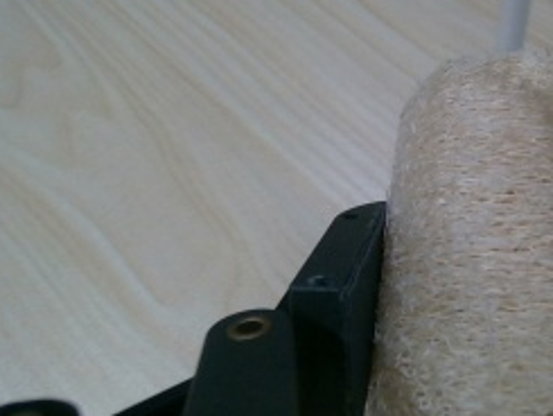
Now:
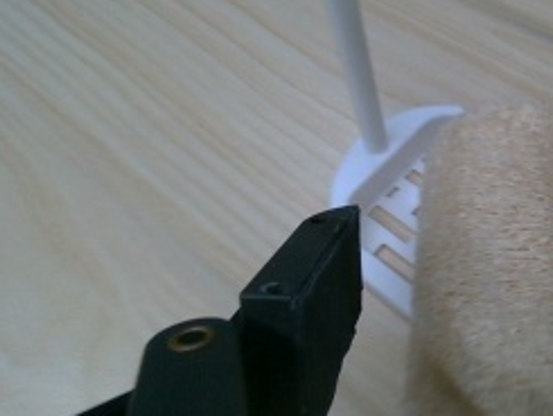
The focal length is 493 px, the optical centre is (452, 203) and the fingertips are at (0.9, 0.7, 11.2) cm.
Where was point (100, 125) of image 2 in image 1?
[225, 93]
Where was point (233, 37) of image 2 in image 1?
[346, 22]
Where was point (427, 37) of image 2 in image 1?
[529, 37]
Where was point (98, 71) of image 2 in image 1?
[221, 44]
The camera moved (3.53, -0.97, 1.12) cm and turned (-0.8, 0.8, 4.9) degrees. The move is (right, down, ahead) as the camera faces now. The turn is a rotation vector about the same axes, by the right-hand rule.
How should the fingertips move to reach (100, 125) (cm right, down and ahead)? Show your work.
In image 1: (225, 93)
Lens distortion: small
Without the rotation = (225, 93) rotated by (0.8, -0.8, -4.9) degrees = (207, 105)
Shift in x = 207 - 100 = 107 px
Pixels from centre = 207 - 452 = -245 px
Depth = (focal length · move right - pixels from centre · move ahead) / shift = (493 · 3.53 - (-245) · 1.12) / 107 = (1740.29 - (-274.4)) / 107 = 2014.69 / 107 = 18.8 cm
Right of the camera ≈ -13.6 cm
Down from the camera ≈ -3.0 cm
Offset = (right, down, depth) - fingertips = (-13.6, -3.0, 18.8) - (0.9, 0.7, 11.2) = (-14.5, -3.7, 7.6) cm
Between the fingers? no
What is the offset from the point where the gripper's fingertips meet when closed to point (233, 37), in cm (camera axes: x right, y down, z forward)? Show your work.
In image 1: (346, 22)
Lens distortion: small
Without the rotation = (346, 22) rotated by (0.8, -0.8, -4.9) degrees = (323, 24)
Shift in x = 323 - 233 = 90 px
Pixels from centre = 323 - 452 = -129 px
Depth = (focal length · move right - pixels from centre · move ahead) / shift = (493 · 3.53 - (-129) · 1.12) / 90 = (1740.29 - (-144.48)) / 90 = 1884.77 / 90 = 20.9 cm
Right of the camera = (x - centre x) · depth / focal length = (233 - 452) · 20.9 / 493 = -9.3 cm
Down from the camera = (y - centre y) · depth / focal length = (37 - 203) · 20.9 / 493 = -7.0 cm
Offset = (right, down, depth) - fingertips = (-9.3, -7.0, 20.9) - (0.9, 0.7, 11.2) = (-10.2, -7.7, 9.7) cm
Between the fingers? no
